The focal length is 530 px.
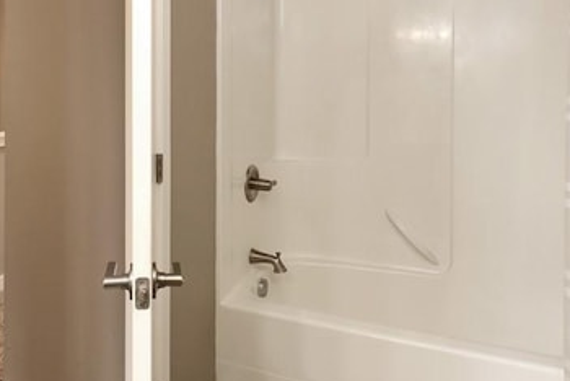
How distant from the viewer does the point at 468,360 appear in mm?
1875

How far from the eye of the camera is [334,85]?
2.58m

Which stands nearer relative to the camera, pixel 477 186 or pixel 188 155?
pixel 188 155

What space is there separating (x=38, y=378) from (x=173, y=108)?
1211 millimetres

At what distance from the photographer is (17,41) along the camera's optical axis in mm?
1876

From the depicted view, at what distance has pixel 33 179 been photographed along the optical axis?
191 cm

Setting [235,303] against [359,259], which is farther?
[359,259]

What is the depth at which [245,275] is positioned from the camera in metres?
2.36

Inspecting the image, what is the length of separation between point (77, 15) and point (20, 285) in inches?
42.4

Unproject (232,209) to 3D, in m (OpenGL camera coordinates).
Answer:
(-0.23, -0.08, -2.21)

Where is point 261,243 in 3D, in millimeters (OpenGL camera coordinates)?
(-122, -248, -2522)

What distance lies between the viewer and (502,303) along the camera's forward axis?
2.38 meters

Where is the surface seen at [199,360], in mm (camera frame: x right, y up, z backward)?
(-335, -650, -2024)

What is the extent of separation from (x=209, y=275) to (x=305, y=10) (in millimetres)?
1367

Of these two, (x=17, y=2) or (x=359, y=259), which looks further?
(x=359, y=259)

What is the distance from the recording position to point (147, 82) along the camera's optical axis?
0.98 metres

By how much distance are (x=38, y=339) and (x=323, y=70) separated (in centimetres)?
175

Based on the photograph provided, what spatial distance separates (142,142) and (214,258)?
3.86 feet

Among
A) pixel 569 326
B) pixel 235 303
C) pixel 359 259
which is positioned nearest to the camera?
pixel 569 326

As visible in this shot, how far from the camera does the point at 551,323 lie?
2307 mm

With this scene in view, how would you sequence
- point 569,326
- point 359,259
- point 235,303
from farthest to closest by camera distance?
point 359,259, point 235,303, point 569,326

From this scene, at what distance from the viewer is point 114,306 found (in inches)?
73.2

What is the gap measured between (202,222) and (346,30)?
1190 millimetres
